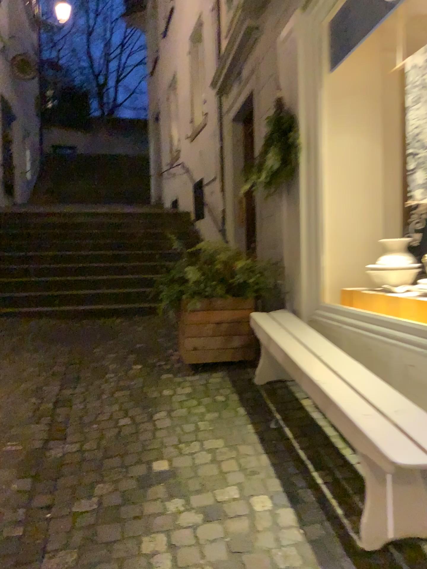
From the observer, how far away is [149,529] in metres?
1.79

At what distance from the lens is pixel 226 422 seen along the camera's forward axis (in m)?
2.60

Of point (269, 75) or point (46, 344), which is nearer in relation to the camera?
point (269, 75)

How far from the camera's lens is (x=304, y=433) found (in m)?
2.41

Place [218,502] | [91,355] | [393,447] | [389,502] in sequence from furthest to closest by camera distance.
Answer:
[91,355]
[218,502]
[389,502]
[393,447]

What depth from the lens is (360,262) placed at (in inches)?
123

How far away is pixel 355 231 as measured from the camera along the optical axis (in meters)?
3.11

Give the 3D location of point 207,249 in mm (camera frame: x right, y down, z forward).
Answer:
(-43, -219, 3512)

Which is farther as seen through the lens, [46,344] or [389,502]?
[46,344]

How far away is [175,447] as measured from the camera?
7.77ft

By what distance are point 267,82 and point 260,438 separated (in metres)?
2.93

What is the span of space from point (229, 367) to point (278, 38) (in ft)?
8.24

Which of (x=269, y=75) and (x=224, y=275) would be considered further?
(x=269, y=75)

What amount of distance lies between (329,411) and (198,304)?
5.22 feet

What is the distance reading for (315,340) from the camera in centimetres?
253

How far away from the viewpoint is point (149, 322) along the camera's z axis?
484 cm

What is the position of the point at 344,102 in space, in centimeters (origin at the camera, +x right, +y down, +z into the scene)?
(87, -116, 309)

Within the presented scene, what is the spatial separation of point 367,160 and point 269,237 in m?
0.91

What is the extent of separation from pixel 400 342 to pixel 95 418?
5.71 feet

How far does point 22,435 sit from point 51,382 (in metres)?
0.76

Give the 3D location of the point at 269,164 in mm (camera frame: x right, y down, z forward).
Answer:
(373, -750, 3098)

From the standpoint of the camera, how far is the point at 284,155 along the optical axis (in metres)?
3.19

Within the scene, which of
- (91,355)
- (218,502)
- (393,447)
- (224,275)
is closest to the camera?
(393,447)
